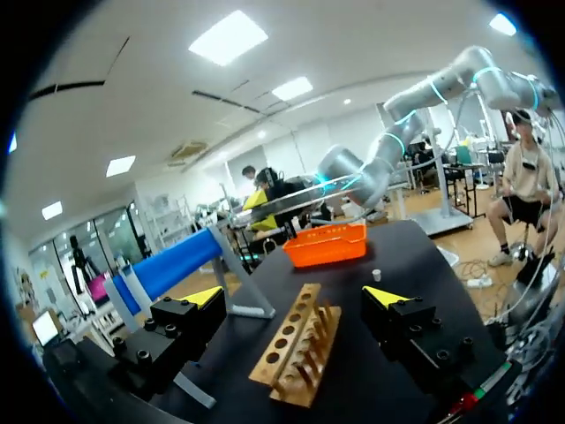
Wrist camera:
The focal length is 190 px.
Q: Give me the range from the camera to pixel (x=193, y=190). Answer in a sentence.
A: Seen from the camera, pixel (x=193, y=190) lies at a depth of 5.13 metres.
Q: how much farther is pixel (x=179, y=144) compared to pixel (x=255, y=304)
Answer in a sentence.
A: Relative to pixel (x=255, y=304), pixel (x=179, y=144) is further back by 2.64 metres.
Q: Distance from pixel (x=338, y=211) to pixel (x=150, y=194)? Answer in a sentence.
A: As the crow flies, pixel (x=150, y=194) to pixel (x=338, y=211) is 4.71 metres.
Q: What depth does the camera see pixel (x=151, y=171) at? Answer in a sentence.
A: Pixel (x=151, y=171) appears at a camera distance of 3.65 metres.
Q: Please determine how far apart pixel (x=179, y=144) and pixel (x=255, y=304) are. Answer in a sentence.
A: Going straight from pixel (x=179, y=144) to pixel (x=255, y=304) covers 3.92 metres.
Q: How distant is pixel (x=151, y=171) from pixel (x=272, y=354)? Answer in a sentence.
A: The real-world distance between pixel (x=272, y=354) and pixel (x=151, y=171) is approximately 5.12 metres.
Q: Give me the range from the camera to pixel (x=150, y=194). Answer in a sentence.
A: The estimated depth of pixel (x=150, y=194) from the camera is 3.78 metres.
Q: Pixel (x=338, y=211) vs pixel (x=272, y=354): is the first one nearer the camera? True or false?
A: false
